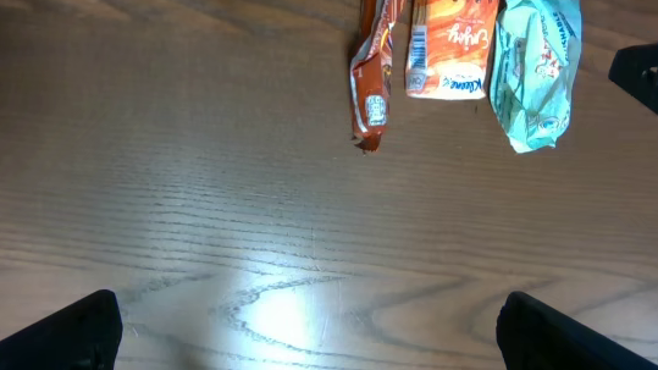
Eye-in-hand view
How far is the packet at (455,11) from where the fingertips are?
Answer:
234mm
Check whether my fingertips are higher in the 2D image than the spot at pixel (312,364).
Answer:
yes
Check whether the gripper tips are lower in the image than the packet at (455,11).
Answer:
yes
